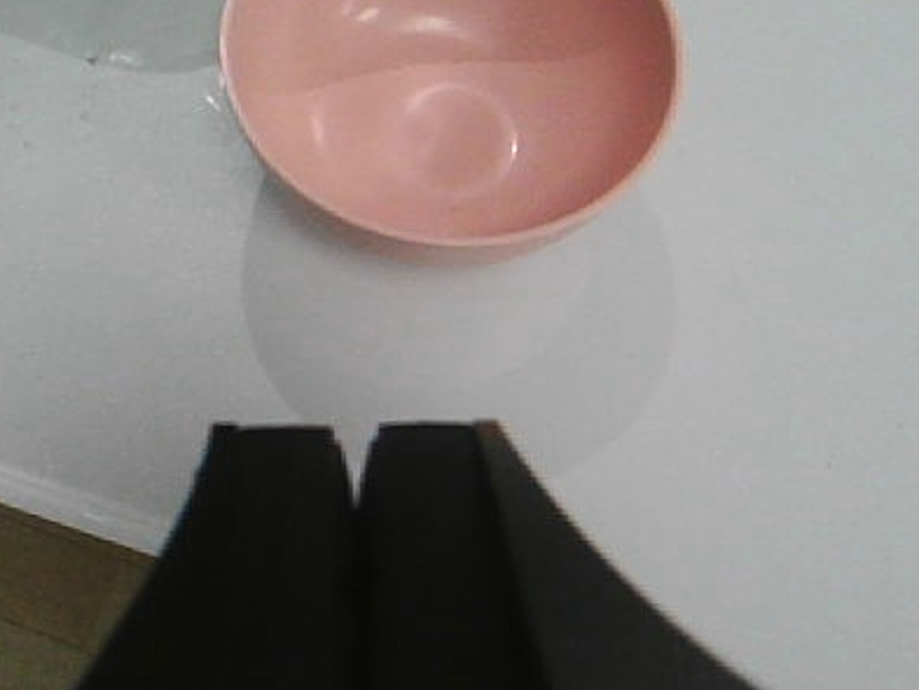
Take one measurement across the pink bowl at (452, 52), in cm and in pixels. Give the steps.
True size ~ 13.6 cm
Edge pixels: (220, 57), (676, 57)
Size in pixels = 676 - 220 = 456 px
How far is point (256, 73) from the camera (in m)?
0.339
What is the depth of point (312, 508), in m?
0.095
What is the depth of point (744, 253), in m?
0.371
